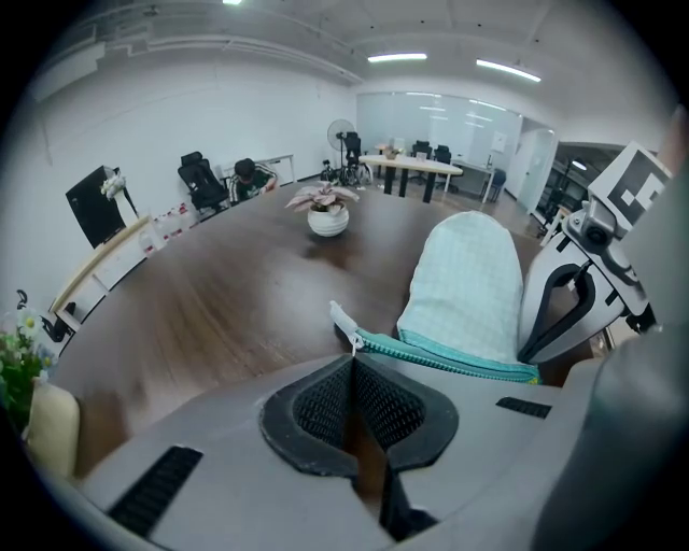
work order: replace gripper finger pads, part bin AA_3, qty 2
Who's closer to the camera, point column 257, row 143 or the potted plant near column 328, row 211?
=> The potted plant near column 328, row 211.
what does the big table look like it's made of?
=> dark brown wood
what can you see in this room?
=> there's a table with a zippered pouch and a small potted plant, robot grippers, a monitor, office chairs, a standing fan, desks, flowers and a person in the back.
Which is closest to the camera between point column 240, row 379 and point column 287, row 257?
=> Point column 240, row 379.
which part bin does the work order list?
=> the work order lists part bin AA_3.
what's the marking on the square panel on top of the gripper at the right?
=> a black and white blocky marker
